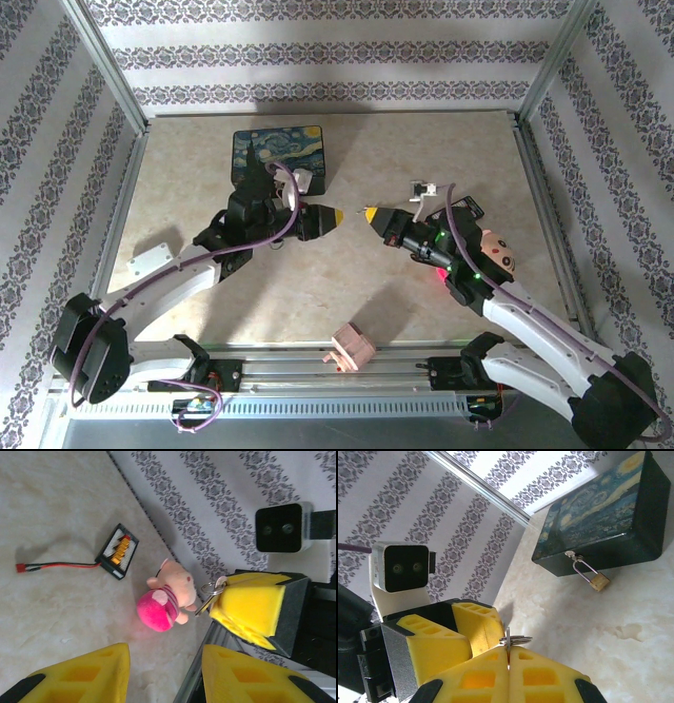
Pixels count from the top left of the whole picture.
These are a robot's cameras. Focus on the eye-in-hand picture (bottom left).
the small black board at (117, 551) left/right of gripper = left
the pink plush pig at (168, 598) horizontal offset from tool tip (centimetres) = 0.3 to the left
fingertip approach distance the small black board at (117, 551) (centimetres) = 35.4
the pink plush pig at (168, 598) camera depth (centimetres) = 40.4
